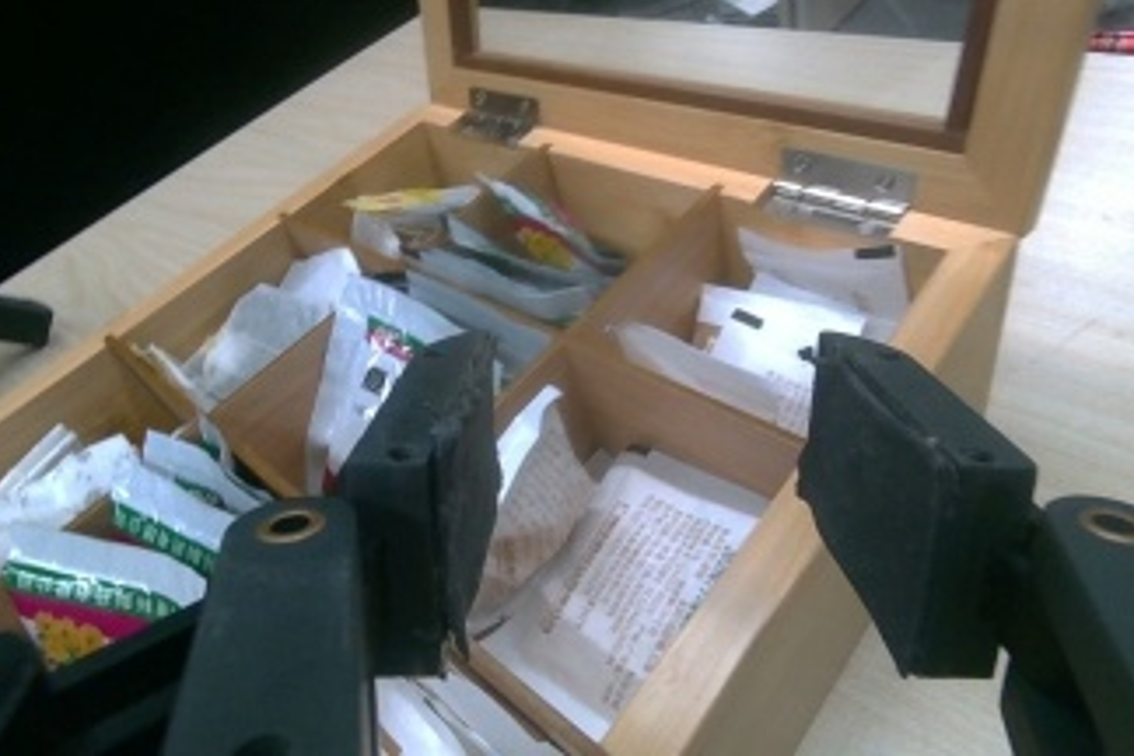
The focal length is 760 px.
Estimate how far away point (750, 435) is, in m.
0.164
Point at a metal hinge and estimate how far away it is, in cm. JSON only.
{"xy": [834, 190], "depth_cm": 20.8}
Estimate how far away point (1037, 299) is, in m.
0.261
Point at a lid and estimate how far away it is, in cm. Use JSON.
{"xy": [736, 92], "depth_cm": 22.9}
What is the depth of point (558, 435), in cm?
17.3
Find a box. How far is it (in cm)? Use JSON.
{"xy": [663, 152], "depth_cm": 24.2}
